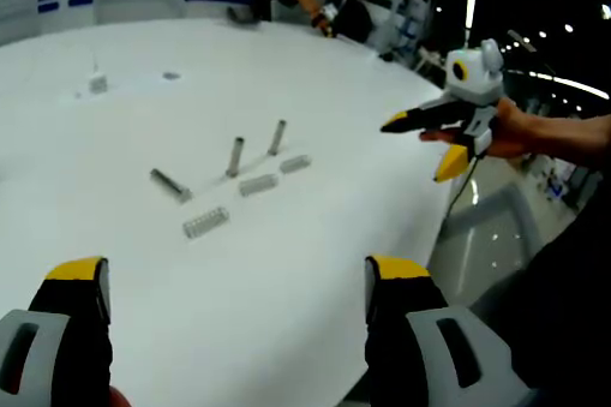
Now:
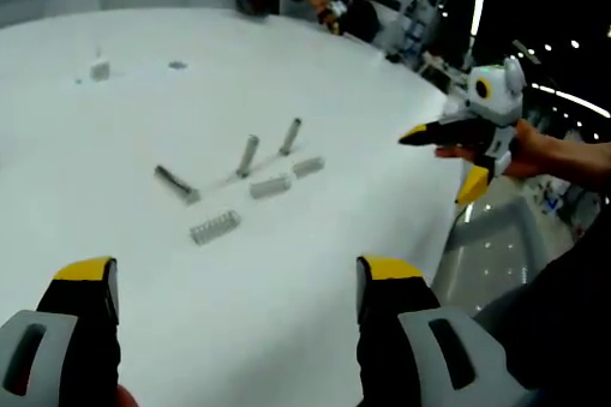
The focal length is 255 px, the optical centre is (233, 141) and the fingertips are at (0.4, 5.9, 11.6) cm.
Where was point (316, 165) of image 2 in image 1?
[303, 162]
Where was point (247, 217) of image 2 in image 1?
[236, 213]
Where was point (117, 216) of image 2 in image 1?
[115, 216]
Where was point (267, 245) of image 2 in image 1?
[255, 238]
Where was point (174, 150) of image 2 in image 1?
[167, 153]
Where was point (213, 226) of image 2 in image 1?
[204, 221]
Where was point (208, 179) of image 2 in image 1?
[200, 179]
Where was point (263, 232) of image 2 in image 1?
[252, 227]
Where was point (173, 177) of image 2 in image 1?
[168, 179]
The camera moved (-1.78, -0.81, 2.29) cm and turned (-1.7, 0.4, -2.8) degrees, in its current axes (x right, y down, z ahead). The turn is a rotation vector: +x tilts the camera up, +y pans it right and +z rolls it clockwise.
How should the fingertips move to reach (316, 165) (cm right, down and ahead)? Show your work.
Same point in image 1: (303, 162)
Lens distortion: too large to triangulate
Estimated depth ≈ 34.9 cm
Right of the camera ≈ 11.8 cm
Down from the camera ≈ 3.3 cm
From the fingertips = (right, down, depth) - fingertips = (11.8, 3.3, 34.9) - (0.4, 5.9, 11.6) = (11.4, -2.6, 23.3) cm
Is that point where the fingertips would close? no
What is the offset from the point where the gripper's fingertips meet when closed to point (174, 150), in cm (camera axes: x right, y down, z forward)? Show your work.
Same point in image 1: (167, 153)
Lens distortion: small
With the camera's turn undone = (167, 153) rotated by (1.7, -0.4, 2.8) degrees = (165, 142)
Shift in x = 165 - 174 = -9 px, too small to triangulate
Estimated depth ≈ 32.3 cm
Right of the camera = (x - centre x) * depth / focal length = (174 - 233) * 32.3 / 255 = -7.5 cm
Down from the camera = (y - centre y) * depth / focal length = (150 - 141) * 32.3 / 255 = 1.1 cm
From the fingertips = (right, down, depth) - fingertips = (-7.5, 1.1, 32.3) - (0.4, 5.9, 11.6) = (-7.9, -4.8, 20.7) cm
Is that point where the fingertips would close? no
